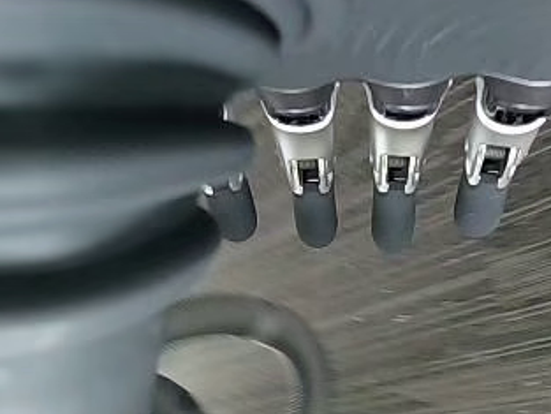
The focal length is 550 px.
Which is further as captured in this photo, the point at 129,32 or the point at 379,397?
the point at 379,397

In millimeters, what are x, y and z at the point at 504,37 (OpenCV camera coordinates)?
(36, -26, 89)

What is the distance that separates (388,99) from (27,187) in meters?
0.110

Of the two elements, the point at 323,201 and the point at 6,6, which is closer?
the point at 6,6

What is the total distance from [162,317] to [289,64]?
0.133ft

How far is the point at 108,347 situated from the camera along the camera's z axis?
0.201ft

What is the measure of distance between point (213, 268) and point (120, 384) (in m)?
0.818

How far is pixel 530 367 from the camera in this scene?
0.613 m

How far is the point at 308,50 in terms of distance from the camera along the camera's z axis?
0.083m

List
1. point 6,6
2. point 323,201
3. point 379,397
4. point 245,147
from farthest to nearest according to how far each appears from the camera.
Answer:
point 379,397, point 323,201, point 245,147, point 6,6

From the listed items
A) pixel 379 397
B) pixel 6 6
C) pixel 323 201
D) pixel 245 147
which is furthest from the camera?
pixel 379 397

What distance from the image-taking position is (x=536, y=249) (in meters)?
0.580

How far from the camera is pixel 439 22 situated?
0.278ft

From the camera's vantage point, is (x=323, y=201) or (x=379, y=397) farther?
(x=379, y=397)

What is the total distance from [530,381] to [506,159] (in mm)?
565

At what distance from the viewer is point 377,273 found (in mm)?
704

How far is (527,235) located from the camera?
58.2 centimetres

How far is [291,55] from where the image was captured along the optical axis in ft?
0.273

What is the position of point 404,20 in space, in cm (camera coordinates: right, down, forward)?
(1.8, -2.6, 8.3)

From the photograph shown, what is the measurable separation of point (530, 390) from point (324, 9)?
670mm

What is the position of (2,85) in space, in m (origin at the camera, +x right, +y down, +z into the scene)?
(-0.022, -0.009, 0.051)

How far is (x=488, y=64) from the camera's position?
0.095 meters

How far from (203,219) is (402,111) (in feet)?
0.317
